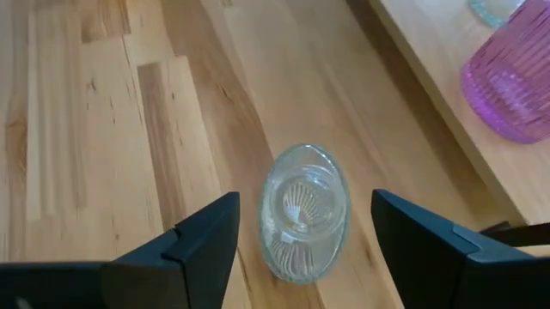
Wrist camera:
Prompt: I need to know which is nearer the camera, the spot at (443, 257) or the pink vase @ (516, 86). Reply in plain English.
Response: It looks like the spot at (443, 257) is nearer.

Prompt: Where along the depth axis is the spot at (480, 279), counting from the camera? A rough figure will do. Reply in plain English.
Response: Approximately 5 centimetres.

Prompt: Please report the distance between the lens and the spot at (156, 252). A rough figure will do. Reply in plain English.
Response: I'd estimate 6 centimetres.

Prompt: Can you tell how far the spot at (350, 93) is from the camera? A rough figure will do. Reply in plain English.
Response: Roughly 24 centimetres.

